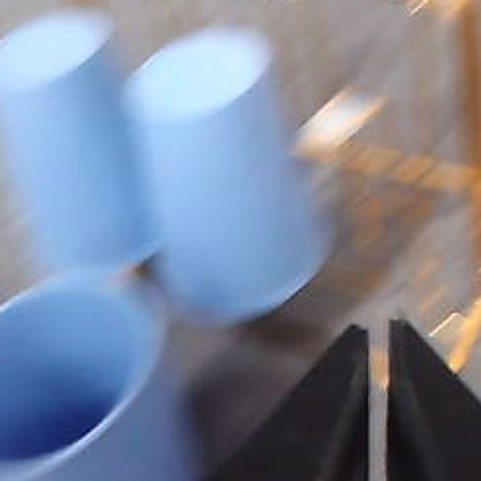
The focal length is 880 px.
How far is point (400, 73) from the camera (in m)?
0.585
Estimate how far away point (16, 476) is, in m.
0.288
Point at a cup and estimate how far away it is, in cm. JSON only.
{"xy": [244, 228], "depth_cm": 38.3}
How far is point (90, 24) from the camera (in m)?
0.417
